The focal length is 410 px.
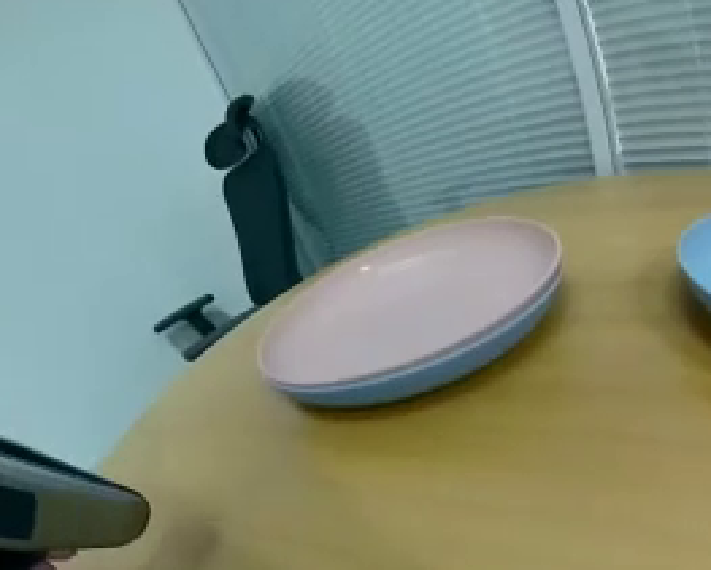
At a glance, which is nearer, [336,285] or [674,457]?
[674,457]

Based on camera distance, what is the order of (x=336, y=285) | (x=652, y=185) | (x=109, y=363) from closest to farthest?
(x=336, y=285)
(x=652, y=185)
(x=109, y=363)

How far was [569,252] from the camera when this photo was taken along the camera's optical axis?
402mm

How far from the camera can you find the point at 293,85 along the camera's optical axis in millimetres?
1209

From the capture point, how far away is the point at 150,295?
1453 millimetres

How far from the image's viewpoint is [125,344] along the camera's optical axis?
4.663ft

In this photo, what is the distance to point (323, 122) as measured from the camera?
1207 mm

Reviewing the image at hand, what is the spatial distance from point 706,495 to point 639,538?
38 millimetres

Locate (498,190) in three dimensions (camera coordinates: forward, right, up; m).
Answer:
(0.897, 0.302, 0.214)

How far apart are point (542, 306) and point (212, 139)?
135.3 cm

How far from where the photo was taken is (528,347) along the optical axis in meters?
0.272

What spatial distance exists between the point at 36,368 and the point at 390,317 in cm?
148.8

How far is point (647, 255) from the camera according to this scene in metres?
0.338

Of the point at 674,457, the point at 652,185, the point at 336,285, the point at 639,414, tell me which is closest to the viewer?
the point at 674,457

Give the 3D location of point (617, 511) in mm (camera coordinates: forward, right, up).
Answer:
(133, 112, -87)

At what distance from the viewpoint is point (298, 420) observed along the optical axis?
304mm

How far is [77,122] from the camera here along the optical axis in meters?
1.308

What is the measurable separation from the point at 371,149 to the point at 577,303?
0.909 meters

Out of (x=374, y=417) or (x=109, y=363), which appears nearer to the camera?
(x=374, y=417)

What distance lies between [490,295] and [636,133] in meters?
0.543

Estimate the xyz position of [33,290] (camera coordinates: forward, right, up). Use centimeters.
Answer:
(127.4, -110.2, 5.9)

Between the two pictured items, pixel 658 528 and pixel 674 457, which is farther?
pixel 674 457

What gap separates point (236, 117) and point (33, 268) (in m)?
0.841
